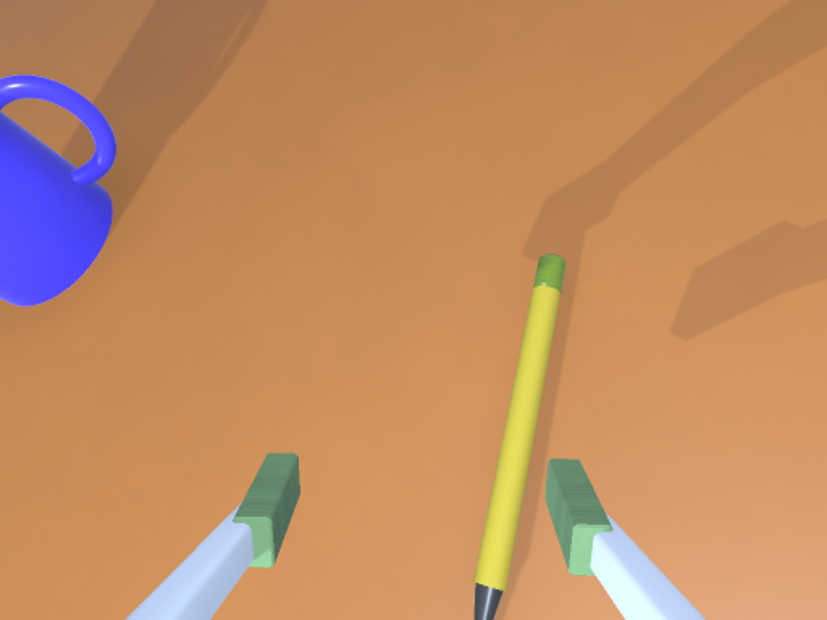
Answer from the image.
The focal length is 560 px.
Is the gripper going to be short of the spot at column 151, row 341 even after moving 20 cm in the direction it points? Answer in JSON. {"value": false}
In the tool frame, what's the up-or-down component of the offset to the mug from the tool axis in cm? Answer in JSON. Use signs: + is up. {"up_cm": 5.7}
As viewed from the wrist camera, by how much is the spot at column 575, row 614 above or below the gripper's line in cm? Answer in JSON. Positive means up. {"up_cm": -5.0}
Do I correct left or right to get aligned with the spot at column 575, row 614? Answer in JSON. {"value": "right"}
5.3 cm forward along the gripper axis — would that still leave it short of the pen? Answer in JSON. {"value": false}
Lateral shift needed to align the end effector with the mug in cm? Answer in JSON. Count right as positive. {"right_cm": -18.5}
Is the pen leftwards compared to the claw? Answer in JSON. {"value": false}
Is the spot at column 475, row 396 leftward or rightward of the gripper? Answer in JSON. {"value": "right"}
